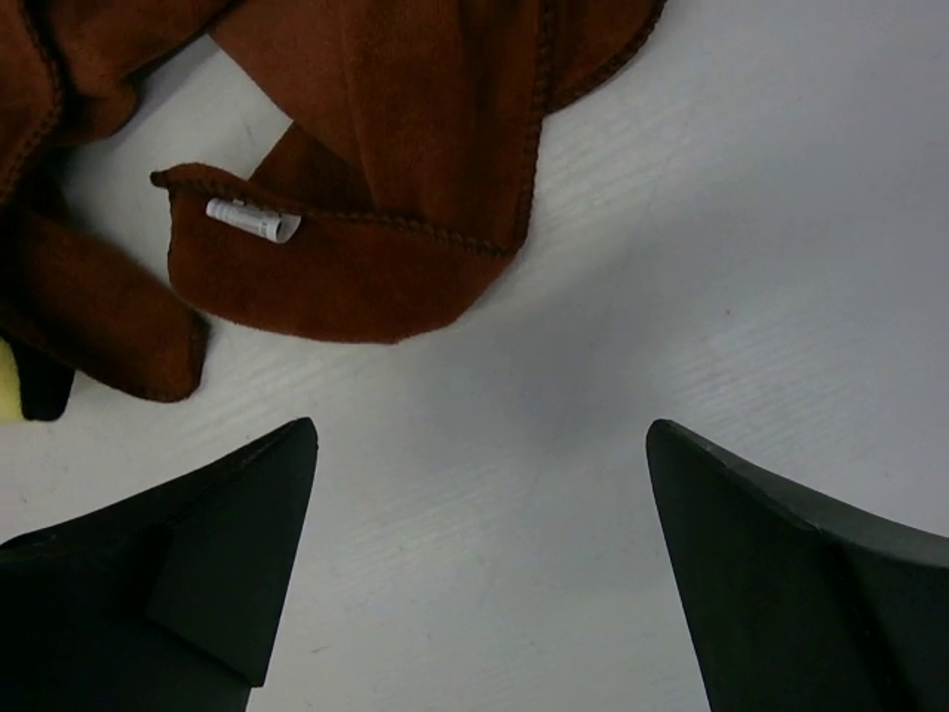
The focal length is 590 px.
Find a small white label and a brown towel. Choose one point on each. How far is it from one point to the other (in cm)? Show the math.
Small white label: at (272, 226), depth ≈ 18.5 cm
Brown towel: at (420, 100), depth ≈ 18.0 cm
Gap across the image ≈ 6.1 cm
Depth gap = 18.5 − 18.0 = 0.5 cm
Total distance = √(gap across the image² + depth gap²) = √(6.1² + 0.5²) = 6.1 cm
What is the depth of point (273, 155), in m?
0.20
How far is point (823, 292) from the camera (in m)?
0.20
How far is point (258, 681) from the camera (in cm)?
11.3
